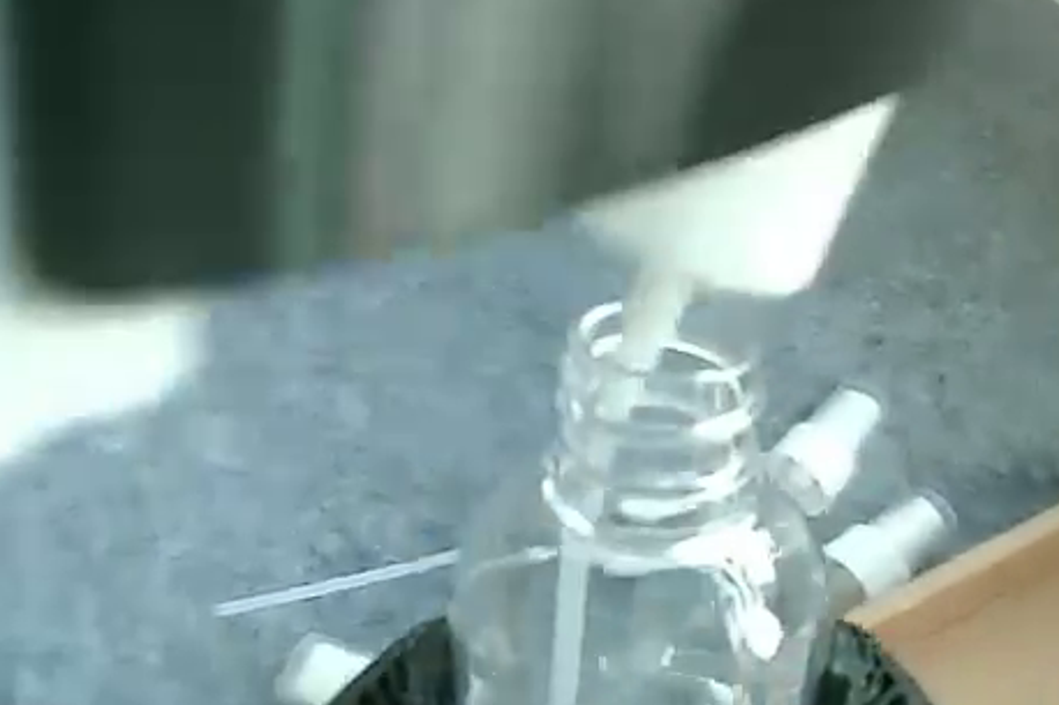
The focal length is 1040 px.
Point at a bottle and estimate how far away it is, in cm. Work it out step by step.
Pixel: (637, 609)
Edge pixels: (461, 656), (810, 656)
Span in the image = 810 − 461 = 349 px
Real span ≈ 4.2 cm
Distance from the camera = focal length × real span ÷ span in the image = 1040 × 4.2 ÷ 349 = 12.5 cm
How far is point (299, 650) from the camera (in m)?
0.257
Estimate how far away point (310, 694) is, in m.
0.239
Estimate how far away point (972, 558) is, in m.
0.249
